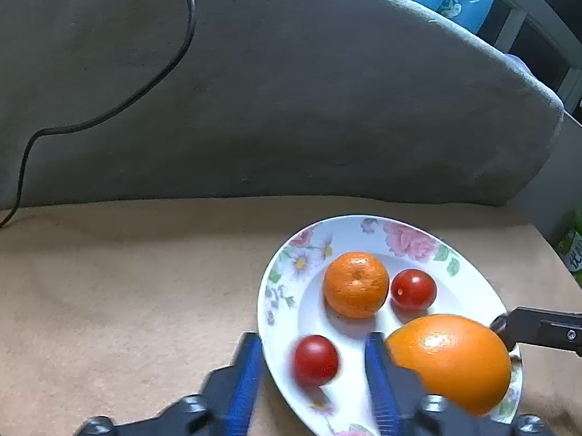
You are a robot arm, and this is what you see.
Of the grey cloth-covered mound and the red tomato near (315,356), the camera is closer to the red tomato.
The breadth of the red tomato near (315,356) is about 0.021 metres.
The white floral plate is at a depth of 0.184 metres.
